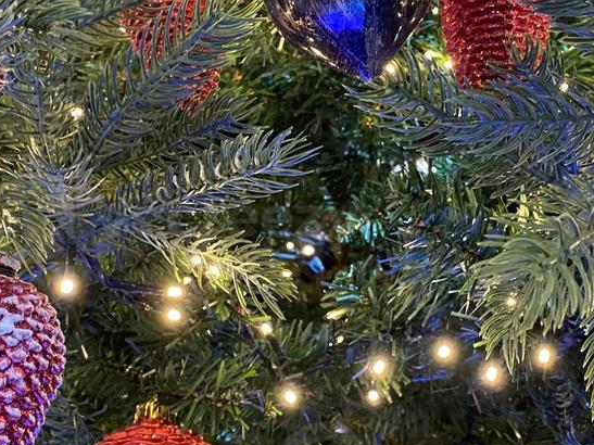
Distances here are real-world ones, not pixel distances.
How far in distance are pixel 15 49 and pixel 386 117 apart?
0.65ft

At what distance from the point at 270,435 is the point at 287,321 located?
12 cm

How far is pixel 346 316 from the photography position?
2.18ft

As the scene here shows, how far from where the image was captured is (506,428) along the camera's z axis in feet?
2.44

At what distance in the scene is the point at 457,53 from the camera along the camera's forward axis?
1.82 ft

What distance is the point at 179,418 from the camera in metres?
0.61

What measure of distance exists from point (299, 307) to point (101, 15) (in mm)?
379

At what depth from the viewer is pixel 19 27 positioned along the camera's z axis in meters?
0.42

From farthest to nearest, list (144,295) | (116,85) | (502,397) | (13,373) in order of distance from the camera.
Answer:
(502,397), (144,295), (116,85), (13,373)

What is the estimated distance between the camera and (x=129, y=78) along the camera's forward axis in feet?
1.59

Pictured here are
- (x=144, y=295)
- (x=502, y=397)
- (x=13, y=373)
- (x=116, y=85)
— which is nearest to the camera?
(x=13, y=373)

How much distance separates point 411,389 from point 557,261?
354 mm

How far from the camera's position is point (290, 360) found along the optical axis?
0.63m

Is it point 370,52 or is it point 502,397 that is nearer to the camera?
point 370,52

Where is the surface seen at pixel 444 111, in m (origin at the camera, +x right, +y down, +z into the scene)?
(0.07, -0.05, 0.47)

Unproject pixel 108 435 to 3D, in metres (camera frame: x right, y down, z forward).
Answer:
(-0.11, 0.13, 0.59)

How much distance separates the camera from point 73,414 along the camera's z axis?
62cm

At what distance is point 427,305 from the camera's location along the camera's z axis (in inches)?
24.0

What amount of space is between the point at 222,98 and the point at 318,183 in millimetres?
267

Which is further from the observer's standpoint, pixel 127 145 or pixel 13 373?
pixel 127 145

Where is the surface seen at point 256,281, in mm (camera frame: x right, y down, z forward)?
(-22, 33, 536)

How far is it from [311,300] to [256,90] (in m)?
0.19
